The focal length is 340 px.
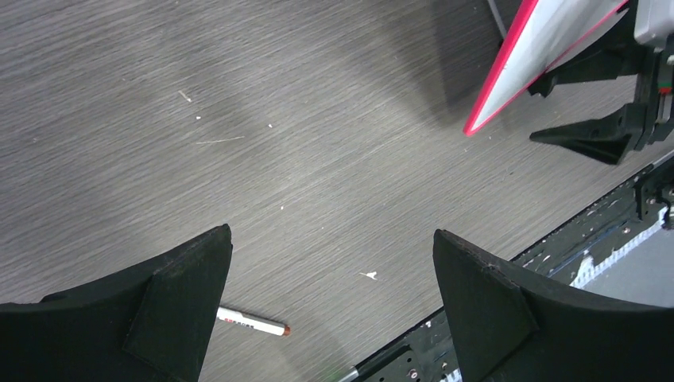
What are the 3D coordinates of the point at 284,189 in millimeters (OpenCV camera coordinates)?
(-47, -3, 305)

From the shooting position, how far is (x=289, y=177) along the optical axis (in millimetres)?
303

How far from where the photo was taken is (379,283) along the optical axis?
0.375 meters

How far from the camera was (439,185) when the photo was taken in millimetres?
367

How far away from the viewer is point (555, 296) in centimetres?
7.0

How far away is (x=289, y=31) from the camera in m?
0.270

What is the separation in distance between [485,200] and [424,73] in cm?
16.8

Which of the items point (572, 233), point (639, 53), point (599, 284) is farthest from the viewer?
point (599, 284)

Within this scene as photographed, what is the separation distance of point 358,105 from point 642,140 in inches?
8.69

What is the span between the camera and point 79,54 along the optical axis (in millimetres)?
226

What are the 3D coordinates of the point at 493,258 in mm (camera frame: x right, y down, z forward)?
(47, 20, 103)

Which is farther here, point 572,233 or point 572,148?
point 572,233

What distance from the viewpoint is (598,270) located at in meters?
0.523

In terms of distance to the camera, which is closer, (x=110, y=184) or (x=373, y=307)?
(x=110, y=184)

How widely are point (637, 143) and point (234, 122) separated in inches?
12.39

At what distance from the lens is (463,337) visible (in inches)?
4.29

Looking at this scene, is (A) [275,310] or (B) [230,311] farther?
(A) [275,310]

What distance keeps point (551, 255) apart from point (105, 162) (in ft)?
1.733

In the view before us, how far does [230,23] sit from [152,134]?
0.102m

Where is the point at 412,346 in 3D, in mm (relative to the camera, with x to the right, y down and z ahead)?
(94, 189, 421)

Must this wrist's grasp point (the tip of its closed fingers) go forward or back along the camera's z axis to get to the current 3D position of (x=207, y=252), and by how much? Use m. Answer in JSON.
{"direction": "back", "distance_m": 0.024}

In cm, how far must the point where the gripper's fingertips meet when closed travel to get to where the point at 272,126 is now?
16.3

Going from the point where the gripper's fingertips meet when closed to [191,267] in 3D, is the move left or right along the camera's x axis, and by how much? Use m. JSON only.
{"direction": "left", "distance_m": 0.045}

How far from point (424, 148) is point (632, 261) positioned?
46.9cm

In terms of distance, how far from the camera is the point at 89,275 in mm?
266

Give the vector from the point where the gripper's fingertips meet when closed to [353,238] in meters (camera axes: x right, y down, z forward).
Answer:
(0.019, 0.027, 0.196)

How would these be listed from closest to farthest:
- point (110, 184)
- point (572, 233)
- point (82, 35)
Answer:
point (82, 35) → point (110, 184) → point (572, 233)
